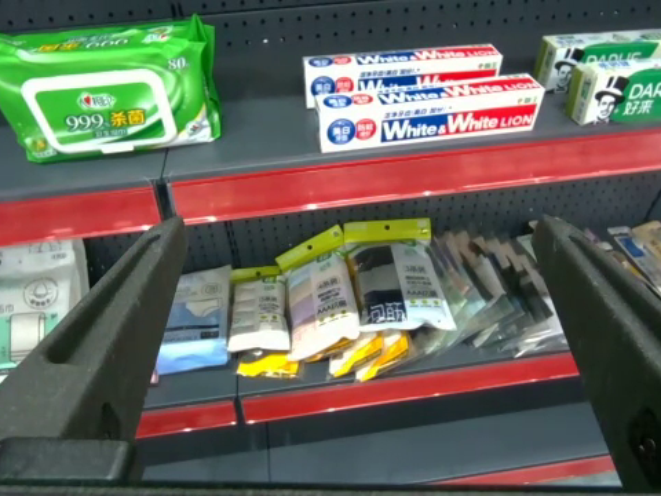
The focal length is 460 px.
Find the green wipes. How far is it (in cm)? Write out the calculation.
Pixel: (90, 90)
Edge pixels: (80, 28), (90, 155)
Span in pixels = √((90 − 80)² + (155 − 28)²) = 127 px
Physical span ≈ 11.3 cm
Depth = focal length × physical span / span in pixels = 460 × 11.3 / 127 = 40.9 cm
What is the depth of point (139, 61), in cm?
38.3
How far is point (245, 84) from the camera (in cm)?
55.4
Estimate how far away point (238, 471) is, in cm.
95.7
